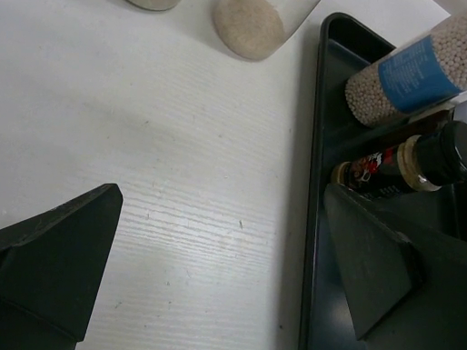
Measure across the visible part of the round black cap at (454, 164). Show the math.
Actual size ≈ 3.5 cm
Endpoints: (438, 132), (463, 182)
Size in pixels = sqrt((463 - 438)^2 + (182 - 132)^2) = 56 px
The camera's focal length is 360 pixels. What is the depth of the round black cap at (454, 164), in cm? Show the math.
Distance = focal length * actual size / size in pixels = 360 * 3.5 / 56 = 22.5 cm
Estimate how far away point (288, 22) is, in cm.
26.0
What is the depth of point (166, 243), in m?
0.215
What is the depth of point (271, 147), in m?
0.281
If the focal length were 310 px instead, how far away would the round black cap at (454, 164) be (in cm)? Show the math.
Distance = focal length * actual size / size in pixels = 310 * 3.5 / 56 = 19.4 cm
